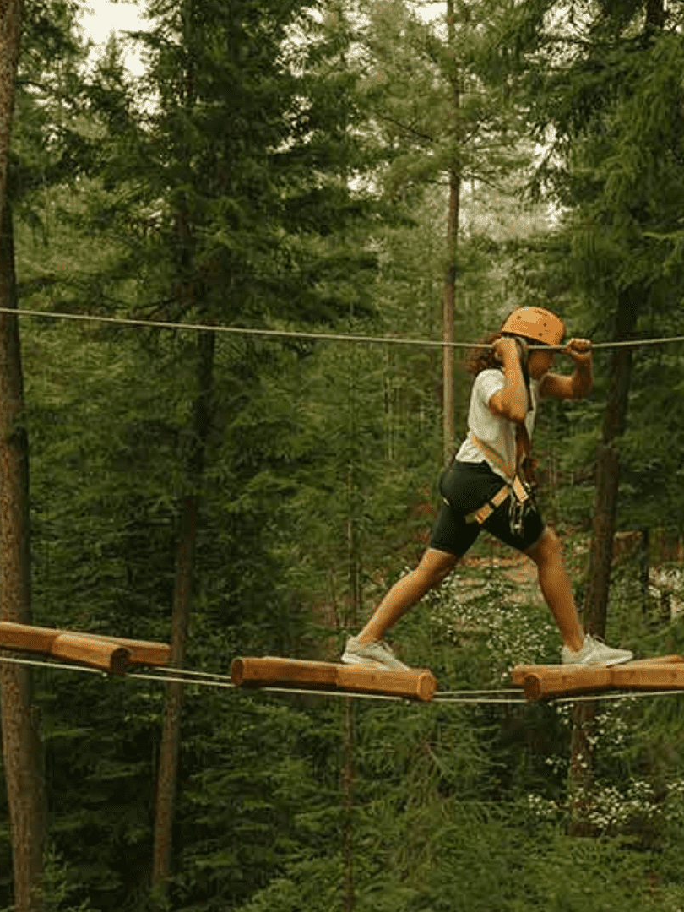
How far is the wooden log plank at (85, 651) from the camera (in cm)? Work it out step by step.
Endpoints: (52, 641), (128, 663)
Physical span: about 35.9 cm
Span in the image = sqrt((128 - 52)^2 + (663 - 641)^2) = 79 px
Focal length: about 1230 px
Depth = focal length * physical span / span in the image = 1230 * 35.9 / 79 = 558.9 cm
